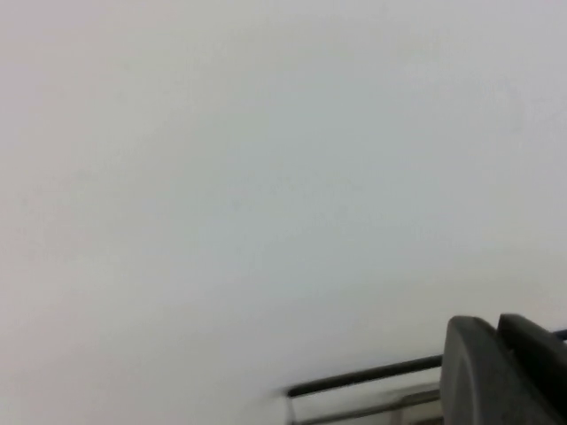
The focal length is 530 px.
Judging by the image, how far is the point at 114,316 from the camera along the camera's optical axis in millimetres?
434

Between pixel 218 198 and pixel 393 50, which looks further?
pixel 218 198

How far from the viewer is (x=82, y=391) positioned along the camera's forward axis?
47.9 cm

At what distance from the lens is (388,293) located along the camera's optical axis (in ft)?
1.519

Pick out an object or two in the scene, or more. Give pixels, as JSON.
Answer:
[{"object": "rack wire", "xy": [363, 378]}]

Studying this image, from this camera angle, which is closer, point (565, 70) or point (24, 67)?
point (24, 67)

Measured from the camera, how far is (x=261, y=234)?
0.408m

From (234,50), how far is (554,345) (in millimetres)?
271

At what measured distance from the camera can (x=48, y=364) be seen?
0.453 metres

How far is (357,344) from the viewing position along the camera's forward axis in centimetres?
49.4

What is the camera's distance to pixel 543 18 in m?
0.340

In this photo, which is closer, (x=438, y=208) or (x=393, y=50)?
(x=393, y=50)

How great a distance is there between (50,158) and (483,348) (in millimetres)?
318

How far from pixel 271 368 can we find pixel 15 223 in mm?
253

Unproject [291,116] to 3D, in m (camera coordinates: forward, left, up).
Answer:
(0.354, -0.008, 0.069)

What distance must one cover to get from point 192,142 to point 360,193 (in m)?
0.130

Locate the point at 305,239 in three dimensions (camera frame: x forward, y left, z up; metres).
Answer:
(0.416, -0.019, -0.015)

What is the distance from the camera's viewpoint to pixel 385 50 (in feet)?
1.107
